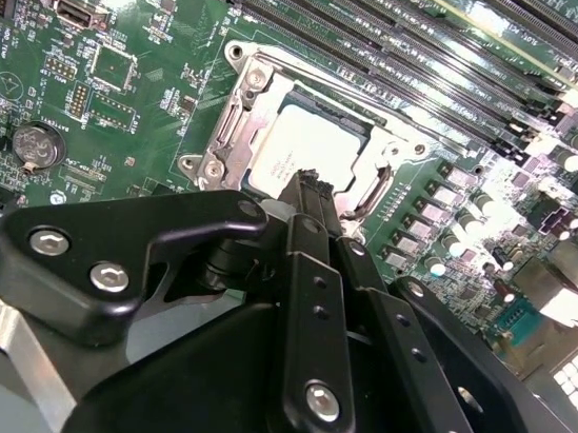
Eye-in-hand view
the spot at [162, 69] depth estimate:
0.179 m
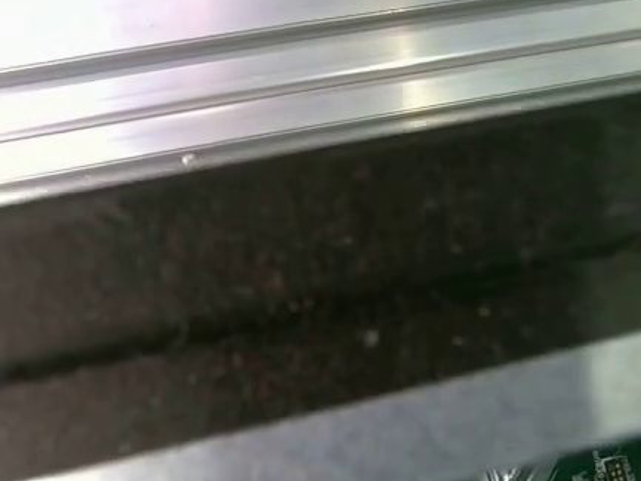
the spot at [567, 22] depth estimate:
0.221 m
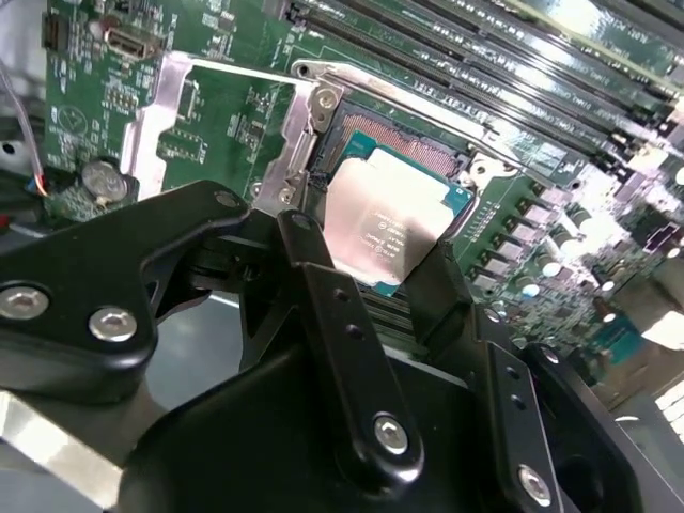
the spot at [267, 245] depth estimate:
0.110 m
